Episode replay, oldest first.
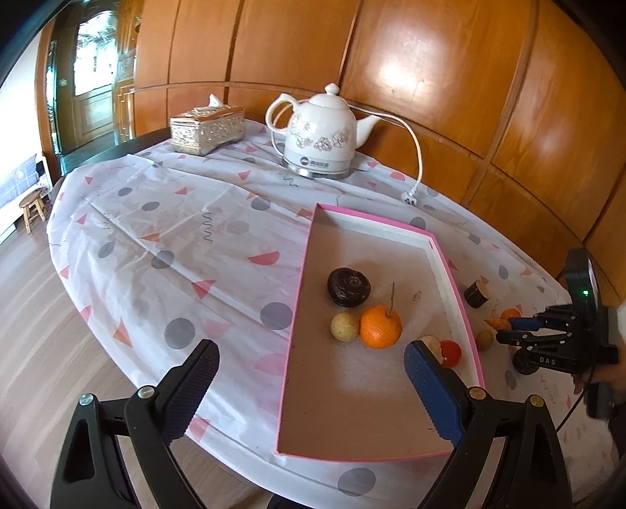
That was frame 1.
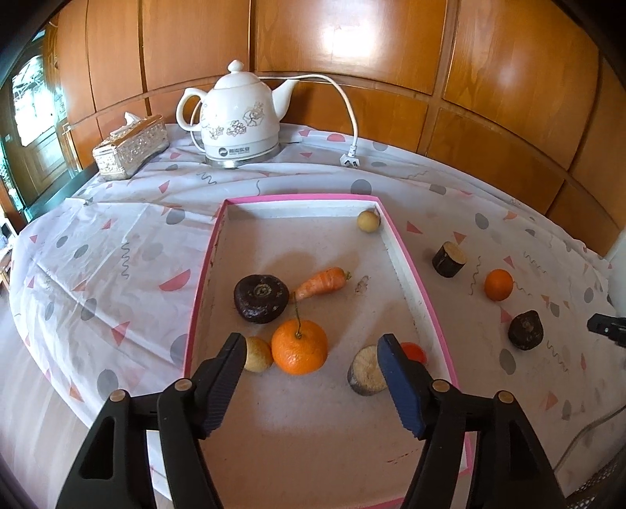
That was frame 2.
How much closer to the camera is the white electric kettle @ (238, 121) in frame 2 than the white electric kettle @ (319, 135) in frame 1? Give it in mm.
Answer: 74
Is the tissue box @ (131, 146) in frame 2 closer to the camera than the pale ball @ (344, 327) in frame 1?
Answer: no
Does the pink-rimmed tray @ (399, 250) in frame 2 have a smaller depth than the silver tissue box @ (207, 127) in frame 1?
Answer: yes
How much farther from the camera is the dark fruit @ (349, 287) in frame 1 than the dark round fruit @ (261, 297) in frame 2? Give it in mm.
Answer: 48
